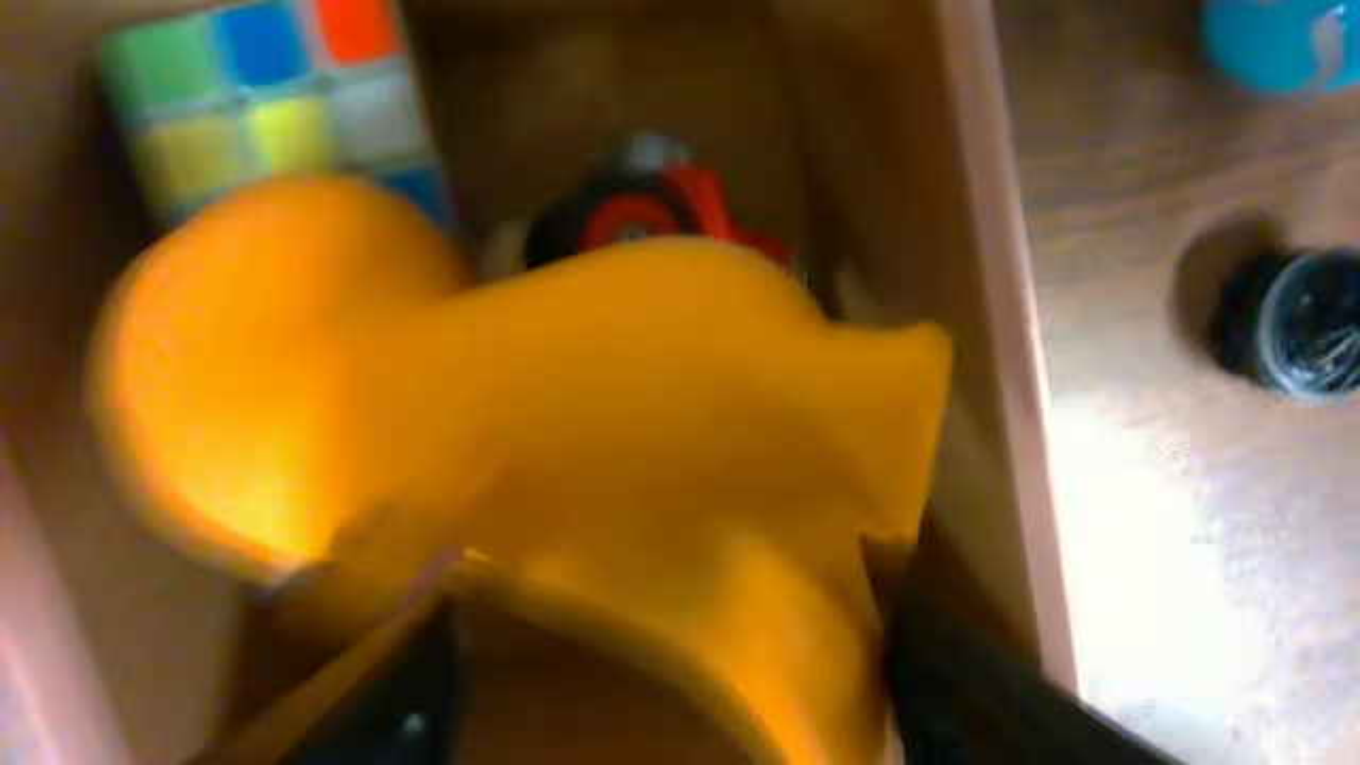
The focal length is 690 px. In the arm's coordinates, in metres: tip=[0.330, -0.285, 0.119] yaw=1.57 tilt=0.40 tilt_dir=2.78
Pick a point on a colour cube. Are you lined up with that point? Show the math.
Colour cube: pixel (253, 96)
Spot straight below the gripper: (622, 457)
Gap right in the image ≈ -0.080 m
Gap up in the image ≈ 0.089 m
Image right, in the arm's axes = (cos(yaw), sin(yaw)) = (cos(1.57), sin(1.57)) = (0.001, 1.000)
Image up, in the arm's axes = (-sin(yaw), cos(yaw)) = (-1.000, 0.001)
Move = gap right * image right + gap up * image up = -0.080 * (0.001, 1.000) + 0.089 * (-1.000, 0.001) = (-0.089, -0.080) m
New position = tip + move = (0.330, -0.285) + (-0.089, -0.080) = (0.241, -0.365) m
Distance to move = sqrt((-0.089)^2 + (-0.080)^2) = 0.120 m
Lined up (within 0.02 m)? 0.120 >= 0.02, so no
